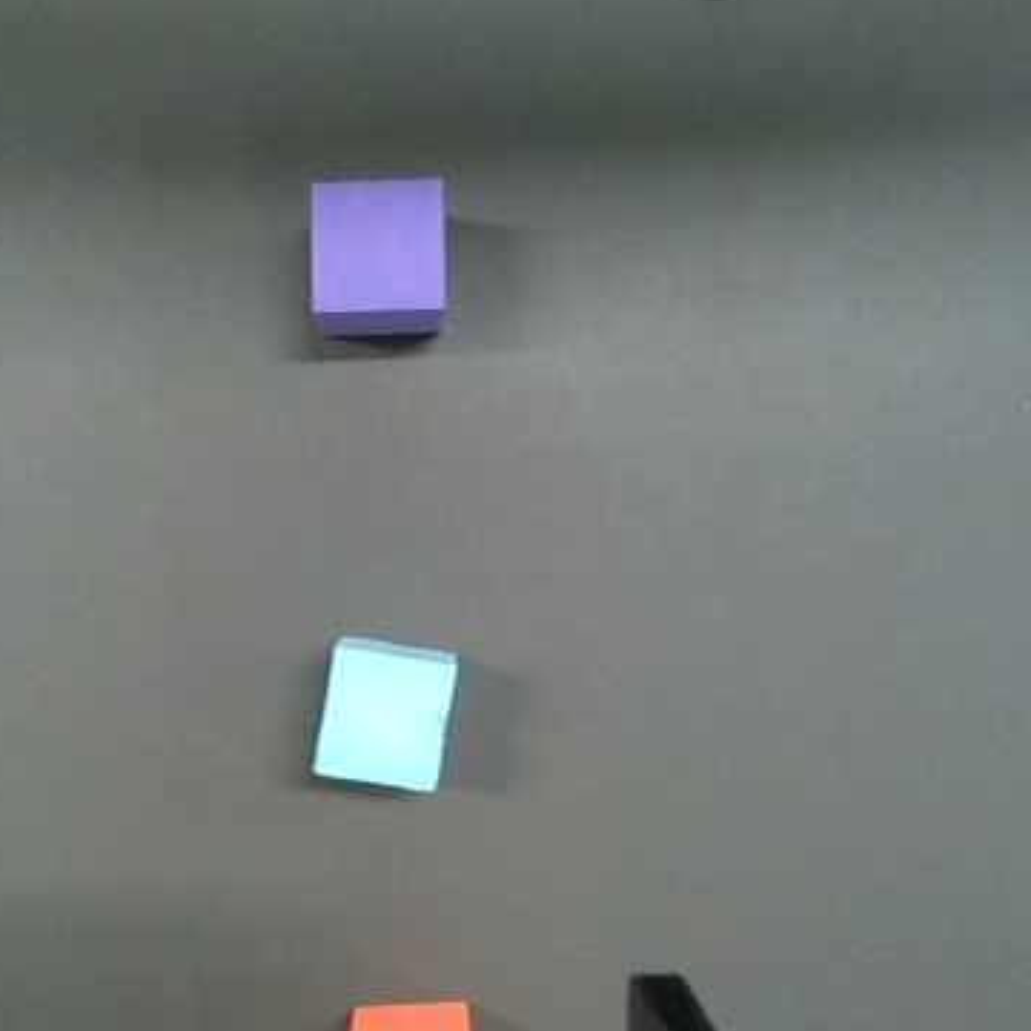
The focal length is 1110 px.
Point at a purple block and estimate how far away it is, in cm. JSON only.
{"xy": [376, 230], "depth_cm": 51.2}
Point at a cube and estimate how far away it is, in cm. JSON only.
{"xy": [388, 691], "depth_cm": 54.9}
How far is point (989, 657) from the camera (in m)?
0.56
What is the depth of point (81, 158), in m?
0.57
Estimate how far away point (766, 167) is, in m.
0.56
